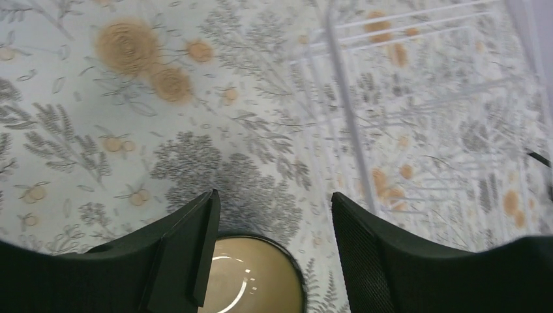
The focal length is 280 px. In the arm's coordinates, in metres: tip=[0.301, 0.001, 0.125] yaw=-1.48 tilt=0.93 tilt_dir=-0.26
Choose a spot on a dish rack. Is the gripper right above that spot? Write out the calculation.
Dish rack: pixel (413, 90)
Spot straight below the gripper: (221, 177)
Error right in the image ≈ 0.241 m
Error up in the image ≈ 0.102 m
Image right, in the arm's axes = (cos(yaw), sin(yaw)) = (cos(-1.48), sin(-1.48)) = (0.091, -0.996)
Image up, in the arm's axes = (-sin(yaw), cos(yaw)) = (0.996, 0.091)
Move = error right × image right + error up × image up = 0.241 × (0.091, -0.996) + 0.102 × (0.996, 0.091) = (0.124, -0.231) m
Goal = tip + move = (0.301, 0.001) + (0.124, -0.231) = (0.425, -0.230) m
Length of the move = √(0.124² + (-0.231)²) = 0.262 m
Lined up (within 0.02 m)? 0.262 ≥ 0.02, so no
